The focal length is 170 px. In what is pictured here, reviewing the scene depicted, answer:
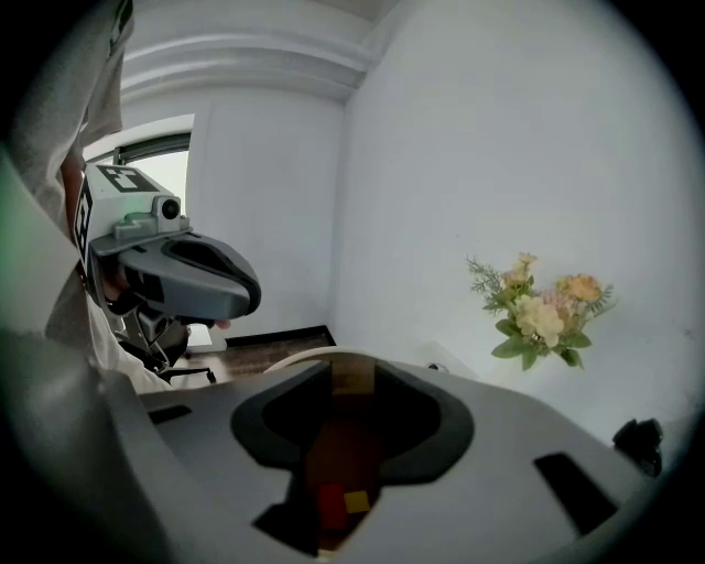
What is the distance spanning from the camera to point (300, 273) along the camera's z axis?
1250mm

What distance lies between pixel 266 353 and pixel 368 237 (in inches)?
51.64

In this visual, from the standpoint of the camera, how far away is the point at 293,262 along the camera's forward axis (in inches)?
47.38

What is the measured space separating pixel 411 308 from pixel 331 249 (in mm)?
870

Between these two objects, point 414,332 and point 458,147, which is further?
point 414,332

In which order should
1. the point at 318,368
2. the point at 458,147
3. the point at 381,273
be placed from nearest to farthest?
the point at 318,368 → the point at 458,147 → the point at 381,273

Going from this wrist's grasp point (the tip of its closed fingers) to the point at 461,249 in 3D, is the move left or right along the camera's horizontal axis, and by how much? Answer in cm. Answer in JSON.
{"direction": "right", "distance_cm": 28.4}

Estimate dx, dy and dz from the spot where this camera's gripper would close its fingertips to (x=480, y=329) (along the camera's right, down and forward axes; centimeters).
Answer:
(31.6, 7.0, 22.8)

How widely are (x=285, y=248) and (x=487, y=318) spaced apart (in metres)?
1.197

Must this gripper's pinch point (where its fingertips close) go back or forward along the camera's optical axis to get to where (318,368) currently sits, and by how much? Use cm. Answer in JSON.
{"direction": "back", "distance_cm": 1.9}

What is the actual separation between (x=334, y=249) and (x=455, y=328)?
3.328 feet

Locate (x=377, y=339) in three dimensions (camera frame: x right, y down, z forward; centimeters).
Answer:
(11.8, 29.4, 77.5)

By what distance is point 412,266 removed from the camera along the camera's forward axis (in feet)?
1.784

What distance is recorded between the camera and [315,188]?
1.071 meters

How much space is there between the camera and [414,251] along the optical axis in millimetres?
529

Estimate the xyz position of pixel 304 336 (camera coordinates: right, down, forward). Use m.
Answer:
(-0.457, 0.541, 1.489)

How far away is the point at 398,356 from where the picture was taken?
2.083ft

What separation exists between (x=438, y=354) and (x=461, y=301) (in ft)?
0.530

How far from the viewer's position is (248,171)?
2.908ft

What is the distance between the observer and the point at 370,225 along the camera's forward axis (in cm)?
76.9

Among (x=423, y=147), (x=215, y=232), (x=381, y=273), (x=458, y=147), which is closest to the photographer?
(x=458, y=147)

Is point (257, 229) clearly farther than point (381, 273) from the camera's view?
Yes

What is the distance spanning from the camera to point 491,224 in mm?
297

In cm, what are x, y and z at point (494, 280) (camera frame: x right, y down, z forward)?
(21.6, 0.2, 20.9)

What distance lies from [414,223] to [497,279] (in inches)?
14.24

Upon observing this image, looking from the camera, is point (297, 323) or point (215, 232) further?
point (297, 323)

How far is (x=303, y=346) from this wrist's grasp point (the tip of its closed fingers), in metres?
1.482
